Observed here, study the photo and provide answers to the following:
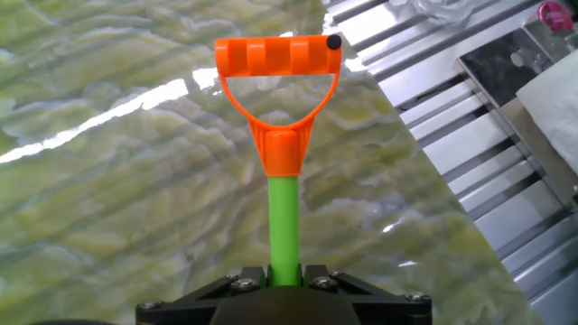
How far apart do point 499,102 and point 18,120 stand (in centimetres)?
45.5

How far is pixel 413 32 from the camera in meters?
0.436

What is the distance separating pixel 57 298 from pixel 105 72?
20.6cm

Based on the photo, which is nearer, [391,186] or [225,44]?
[225,44]

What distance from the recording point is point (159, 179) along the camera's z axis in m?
0.362

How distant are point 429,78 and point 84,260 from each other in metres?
0.361

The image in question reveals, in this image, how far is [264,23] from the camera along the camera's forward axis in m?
0.425

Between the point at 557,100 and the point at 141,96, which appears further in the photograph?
the point at 141,96

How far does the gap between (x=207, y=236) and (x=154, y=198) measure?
0.190 feet

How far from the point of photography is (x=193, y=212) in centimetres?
35.4

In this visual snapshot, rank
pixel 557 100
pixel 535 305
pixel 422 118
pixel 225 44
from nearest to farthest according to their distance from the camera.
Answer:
1. pixel 225 44
2. pixel 557 100
3. pixel 535 305
4. pixel 422 118

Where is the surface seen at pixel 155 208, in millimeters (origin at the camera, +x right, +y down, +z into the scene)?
(-117, 43, 353)

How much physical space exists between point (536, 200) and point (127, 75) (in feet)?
1.321

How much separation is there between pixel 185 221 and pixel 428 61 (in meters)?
0.289

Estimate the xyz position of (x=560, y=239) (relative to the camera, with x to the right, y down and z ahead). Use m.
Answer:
(0.242, 0.073, 0.369)

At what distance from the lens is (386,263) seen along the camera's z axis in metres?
0.350

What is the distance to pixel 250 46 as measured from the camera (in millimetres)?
148

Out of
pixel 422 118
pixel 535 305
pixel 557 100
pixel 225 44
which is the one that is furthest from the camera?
pixel 422 118

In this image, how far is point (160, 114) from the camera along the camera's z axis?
0.383 m

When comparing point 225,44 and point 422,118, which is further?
point 422,118

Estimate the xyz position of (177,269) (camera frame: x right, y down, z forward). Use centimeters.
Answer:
(-9.4, 9.1, 33.8)

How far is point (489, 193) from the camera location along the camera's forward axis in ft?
1.244

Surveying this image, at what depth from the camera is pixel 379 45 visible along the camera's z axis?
0.427 meters
